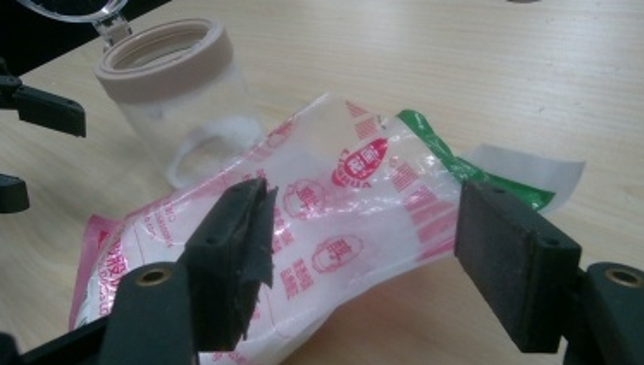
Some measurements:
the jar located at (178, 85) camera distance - 0.20 m.
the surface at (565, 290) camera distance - 0.07 m.
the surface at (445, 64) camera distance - 0.31 m.
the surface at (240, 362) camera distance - 0.12 m.
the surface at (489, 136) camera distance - 0.24 m.
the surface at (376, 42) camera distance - 0.37 m.
